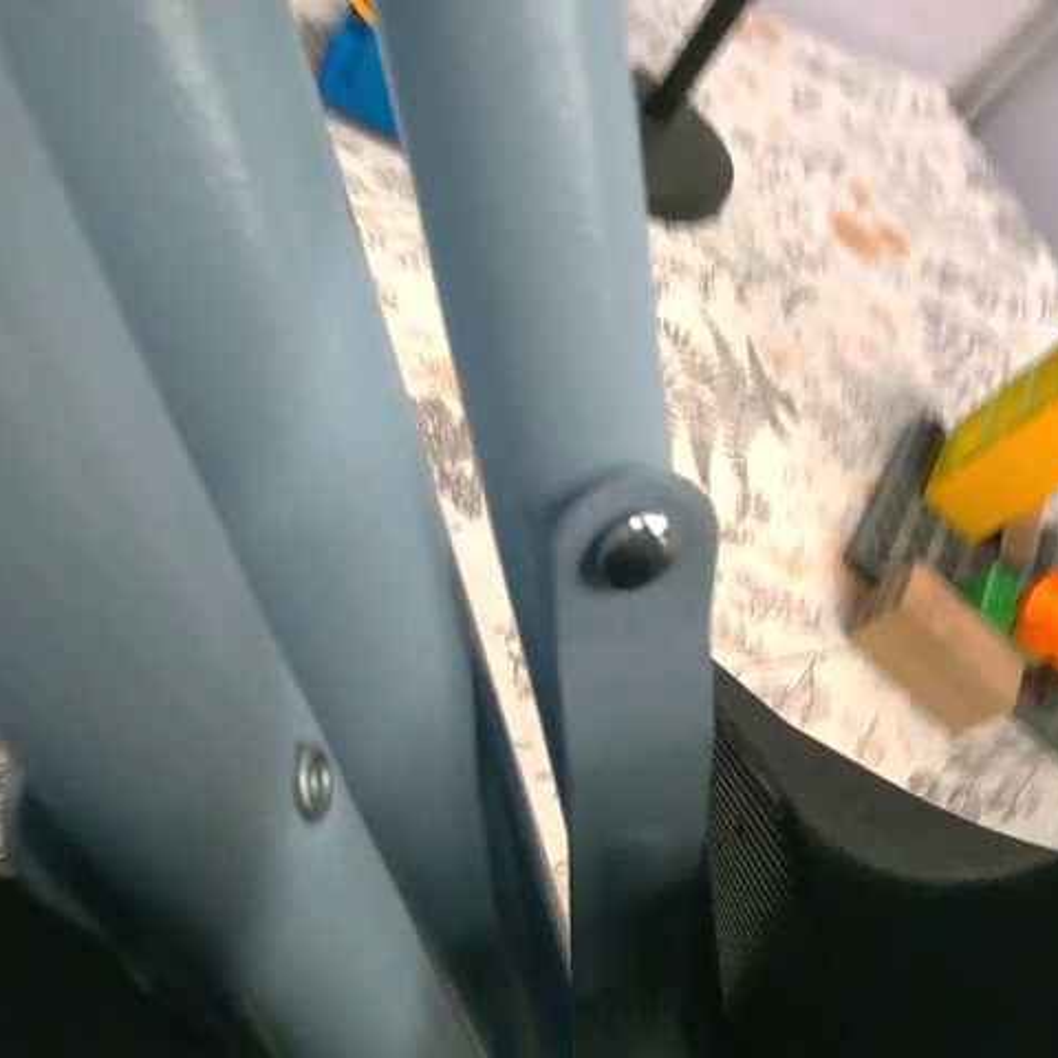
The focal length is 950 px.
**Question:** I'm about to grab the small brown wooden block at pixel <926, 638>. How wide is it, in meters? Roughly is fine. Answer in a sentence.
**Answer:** To fit around the small brown wooden block at pixel <926, 638>, the fingers should spread 0.04 m.

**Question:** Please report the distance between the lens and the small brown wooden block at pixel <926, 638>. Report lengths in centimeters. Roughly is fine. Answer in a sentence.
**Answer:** Measured from the camera, the small brown wooden block at pixel <926, 638> is 36 cm away.

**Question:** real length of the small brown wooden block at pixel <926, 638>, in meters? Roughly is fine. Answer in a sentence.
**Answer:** The object referred to as the small brown wooden block at pixel <926, 638> is roughly 0.07 m long.

